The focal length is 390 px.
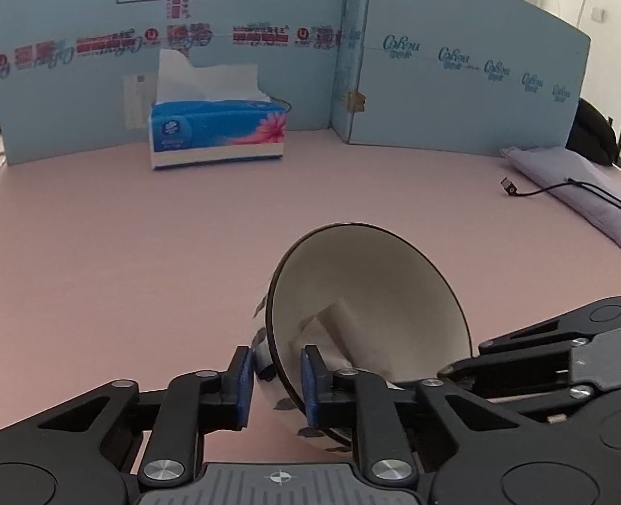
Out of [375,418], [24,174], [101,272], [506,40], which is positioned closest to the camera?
[375,418]

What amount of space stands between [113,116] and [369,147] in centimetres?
34.5

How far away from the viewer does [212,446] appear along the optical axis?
16.6 centimetres

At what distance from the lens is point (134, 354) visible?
0.203 meters

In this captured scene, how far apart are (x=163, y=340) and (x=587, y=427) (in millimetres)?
215

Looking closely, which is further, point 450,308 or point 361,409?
point 450,308

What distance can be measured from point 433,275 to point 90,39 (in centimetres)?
45.0

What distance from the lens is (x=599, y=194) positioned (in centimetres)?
44.5

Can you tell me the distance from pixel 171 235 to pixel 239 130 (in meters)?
0.162

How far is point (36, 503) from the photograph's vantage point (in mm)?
39

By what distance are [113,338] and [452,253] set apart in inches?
11.09

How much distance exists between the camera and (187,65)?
0.404m

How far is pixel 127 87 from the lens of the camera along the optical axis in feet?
1.350

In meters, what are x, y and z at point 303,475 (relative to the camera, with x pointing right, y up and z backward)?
(-0.001, -0.036, -0.055)

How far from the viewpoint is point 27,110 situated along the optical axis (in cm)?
36.3

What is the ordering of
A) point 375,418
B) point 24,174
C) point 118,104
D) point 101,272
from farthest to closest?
point 118,104, point 24,174, point 101,272, point 375,418

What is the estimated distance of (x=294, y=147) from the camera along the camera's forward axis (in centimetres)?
48.7

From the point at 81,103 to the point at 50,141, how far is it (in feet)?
0.215

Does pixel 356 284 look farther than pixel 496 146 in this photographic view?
No

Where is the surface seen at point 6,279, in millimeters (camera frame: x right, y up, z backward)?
(-233, -19, -230)

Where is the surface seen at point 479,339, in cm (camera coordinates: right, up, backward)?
(11.9, -6.0, -24.8)

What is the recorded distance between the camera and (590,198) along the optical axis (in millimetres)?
447

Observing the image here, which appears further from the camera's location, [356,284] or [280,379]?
[356,284]
